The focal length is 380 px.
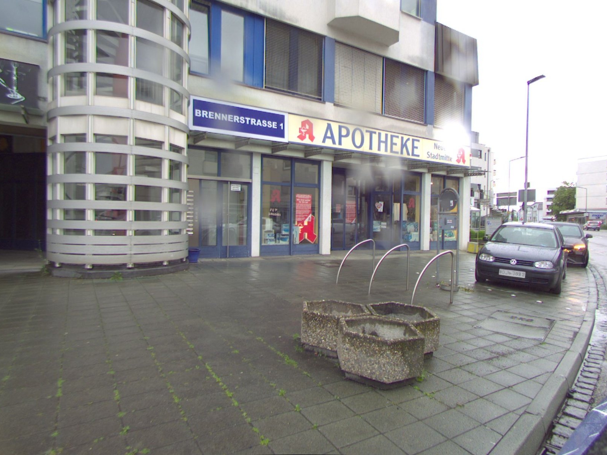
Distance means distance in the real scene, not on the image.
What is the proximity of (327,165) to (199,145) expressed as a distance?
4203 millimetres

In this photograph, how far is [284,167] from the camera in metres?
14.6

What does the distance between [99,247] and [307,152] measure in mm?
6671

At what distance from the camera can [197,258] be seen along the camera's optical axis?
996 cm

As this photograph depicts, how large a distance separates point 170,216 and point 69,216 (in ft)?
7.28

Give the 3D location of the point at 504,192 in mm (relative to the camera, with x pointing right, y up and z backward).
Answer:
(23950, 4060, -44890)

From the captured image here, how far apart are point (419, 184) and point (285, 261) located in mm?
7535

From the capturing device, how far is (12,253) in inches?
438

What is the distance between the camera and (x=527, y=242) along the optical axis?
871 cm

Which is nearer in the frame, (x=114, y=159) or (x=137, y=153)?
(x=137, y=153)

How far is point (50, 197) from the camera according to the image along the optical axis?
7864 mm

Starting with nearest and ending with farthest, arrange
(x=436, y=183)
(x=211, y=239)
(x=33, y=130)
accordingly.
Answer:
1. (x=33, y=130)
2. (x=211, y=239)
3. (x=436, y=183)

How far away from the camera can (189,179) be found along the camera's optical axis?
10.2 m

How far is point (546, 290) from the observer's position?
8.16 m

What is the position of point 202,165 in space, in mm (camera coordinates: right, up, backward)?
(-3195, 1899, -11939)

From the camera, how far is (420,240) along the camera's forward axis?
15119 mm

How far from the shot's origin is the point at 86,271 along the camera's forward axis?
7.15m

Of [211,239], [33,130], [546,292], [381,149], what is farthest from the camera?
[381,149]

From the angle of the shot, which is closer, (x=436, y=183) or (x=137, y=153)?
(x=137, y=153)

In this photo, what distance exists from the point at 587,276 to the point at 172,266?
10797mm

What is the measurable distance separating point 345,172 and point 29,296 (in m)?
11.1

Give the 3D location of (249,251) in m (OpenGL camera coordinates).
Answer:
(-1.61, -0.69, -11.21)

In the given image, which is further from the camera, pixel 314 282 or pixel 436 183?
pixel 436 183
